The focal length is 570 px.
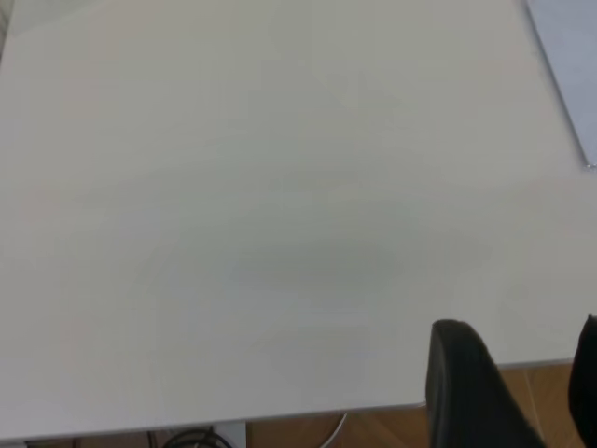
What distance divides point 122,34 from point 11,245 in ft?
0.855

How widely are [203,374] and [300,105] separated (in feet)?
0.915

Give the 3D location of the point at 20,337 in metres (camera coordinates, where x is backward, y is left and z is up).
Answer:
(-0.470, 0.232, -0.087)

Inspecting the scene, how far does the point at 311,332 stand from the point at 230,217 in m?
0.131

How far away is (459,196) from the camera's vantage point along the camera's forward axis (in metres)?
0.514

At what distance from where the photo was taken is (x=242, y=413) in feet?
1.411

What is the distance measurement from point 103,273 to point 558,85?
46.0 cm

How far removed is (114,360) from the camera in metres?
0.456

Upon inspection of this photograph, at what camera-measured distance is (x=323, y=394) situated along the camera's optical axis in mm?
435

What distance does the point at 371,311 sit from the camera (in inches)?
18.36

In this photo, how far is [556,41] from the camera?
1.912 ft

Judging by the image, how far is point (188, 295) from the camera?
1.574ft

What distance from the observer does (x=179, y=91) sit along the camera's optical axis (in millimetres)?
585

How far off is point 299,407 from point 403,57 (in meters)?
0.369

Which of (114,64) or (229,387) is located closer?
(229,387)

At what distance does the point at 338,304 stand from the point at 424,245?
9.3cm

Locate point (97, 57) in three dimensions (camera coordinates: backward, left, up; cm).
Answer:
(-61.2, 22.0, 18.4)

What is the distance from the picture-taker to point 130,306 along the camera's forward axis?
478 mm

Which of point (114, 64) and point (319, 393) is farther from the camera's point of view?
point (114, 64)

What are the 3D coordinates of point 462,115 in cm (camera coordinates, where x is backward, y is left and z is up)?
(-55.6, -15.2, 11.2)
